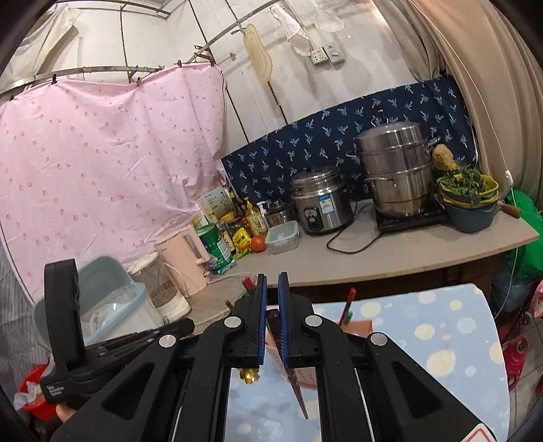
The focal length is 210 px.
The range from the camera to the pink perforated utensil holder at (358,328) is 28.9 centimeters.
The 3D distance between the surface at (381,156) and the pink perforated utensil holder at (358,328) comes to 54.5 centimeters.
In this image, the depth of the surface at (186,172) is roughly 105.0 centimeters.
In camera coordinates, the surface at (420,146) has a depth of 52.8 centimeters.
